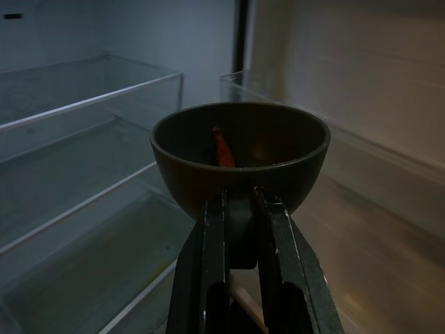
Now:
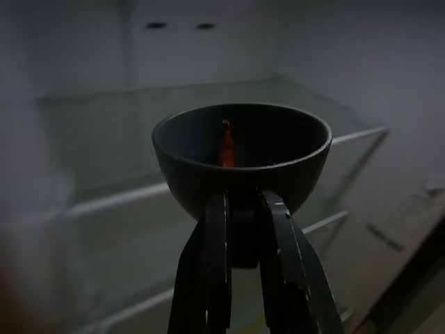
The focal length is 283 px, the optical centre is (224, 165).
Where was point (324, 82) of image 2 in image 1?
[138, 50]
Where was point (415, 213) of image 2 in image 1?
hidden
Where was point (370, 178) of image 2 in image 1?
hidden
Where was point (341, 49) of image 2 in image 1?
[138, 21]
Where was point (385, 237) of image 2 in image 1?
hidden
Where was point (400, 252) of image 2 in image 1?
hidden
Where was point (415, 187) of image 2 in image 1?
hidden
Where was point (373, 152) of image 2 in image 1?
[184, 95]
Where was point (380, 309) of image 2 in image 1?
hidden
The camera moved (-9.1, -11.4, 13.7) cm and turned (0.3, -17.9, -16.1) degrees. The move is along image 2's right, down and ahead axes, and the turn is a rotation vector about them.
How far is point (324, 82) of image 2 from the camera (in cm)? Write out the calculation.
Match in image 1: (138, 50)
Lens distortion: small
With the camera's turn undone = (138, 50) rotated by (-0.3, 17.9, 16.1) degrees = (261, 48)
Shift in x = 261 - 324 = -63 px
Pixels from centre = 261 - 224 = 37 px
Depth = (focal length · move right - pixels from centre · move ahead) / shift = (283 · (-9.1) - 37 · 13.7) / (-63) = (-2575.3 - 506.9) / (-63) = -3082.2 / (-63) = 48.9 cm
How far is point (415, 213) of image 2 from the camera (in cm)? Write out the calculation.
Match in image 1: hidden, so can't triangulate
Depth by eye ≈ 40.6 cm
